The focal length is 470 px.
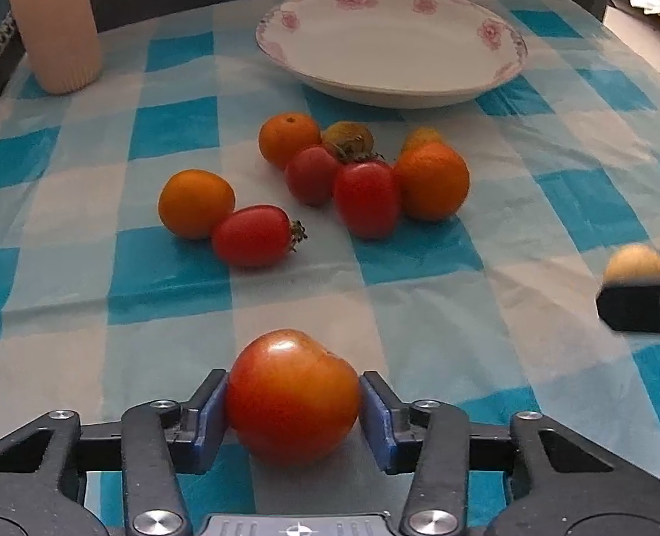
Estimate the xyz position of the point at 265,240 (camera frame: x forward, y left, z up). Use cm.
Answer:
(18.4, 2.5, 1.1)

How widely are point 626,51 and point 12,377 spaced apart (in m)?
0.511

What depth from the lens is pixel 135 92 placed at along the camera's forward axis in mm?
287

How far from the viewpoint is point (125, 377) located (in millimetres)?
163

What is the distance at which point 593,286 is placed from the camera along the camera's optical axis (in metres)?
0.190

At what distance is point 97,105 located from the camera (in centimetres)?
27.8

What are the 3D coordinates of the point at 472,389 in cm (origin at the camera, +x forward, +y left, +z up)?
(16.3, -5.3, -4.4)

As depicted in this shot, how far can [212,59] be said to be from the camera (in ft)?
1.019

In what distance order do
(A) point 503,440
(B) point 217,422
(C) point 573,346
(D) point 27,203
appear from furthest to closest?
(D) point 27,203, (C) point 573,346, (B) point 217,422, (A) point 503,440

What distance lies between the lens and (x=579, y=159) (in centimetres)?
24.4

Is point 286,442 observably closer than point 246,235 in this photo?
Yes

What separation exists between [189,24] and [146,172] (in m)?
0.199

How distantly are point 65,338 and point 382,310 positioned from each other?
132mm

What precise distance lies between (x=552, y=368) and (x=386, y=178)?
0.103 m

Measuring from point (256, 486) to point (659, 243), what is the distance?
8.95 inches

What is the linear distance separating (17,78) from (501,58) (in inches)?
14.93

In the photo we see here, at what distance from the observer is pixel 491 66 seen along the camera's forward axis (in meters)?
0.277

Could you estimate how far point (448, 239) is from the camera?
20.6cm

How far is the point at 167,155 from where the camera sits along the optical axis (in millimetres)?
243

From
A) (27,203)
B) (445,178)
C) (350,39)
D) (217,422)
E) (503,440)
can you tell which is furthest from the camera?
(350,39)

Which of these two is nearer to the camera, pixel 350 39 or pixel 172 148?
pixel 172 148

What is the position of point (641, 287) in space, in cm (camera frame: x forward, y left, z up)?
(11.3, -9.0, -0.5)

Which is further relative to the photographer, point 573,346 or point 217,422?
point 573,346
